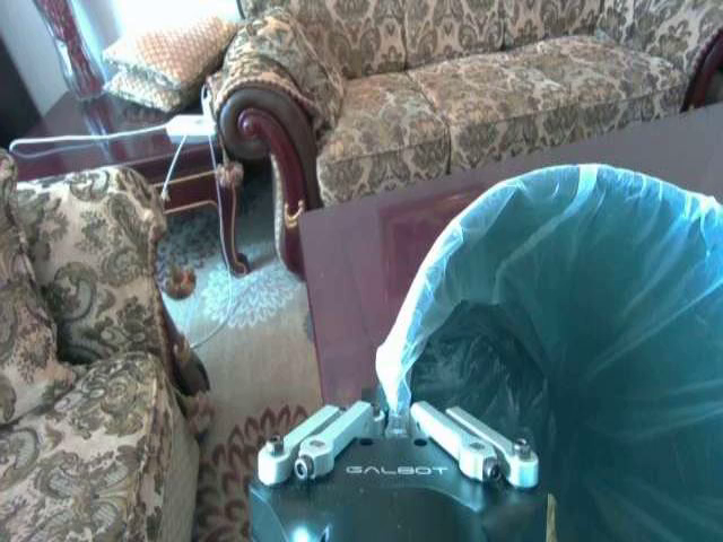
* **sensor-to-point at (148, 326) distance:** 0.85 m
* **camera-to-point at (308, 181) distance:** 1.36 m
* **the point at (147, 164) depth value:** 1.29 m
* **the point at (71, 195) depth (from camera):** 0.81 m
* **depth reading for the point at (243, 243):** 1.57 m
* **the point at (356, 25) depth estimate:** 1.68 m
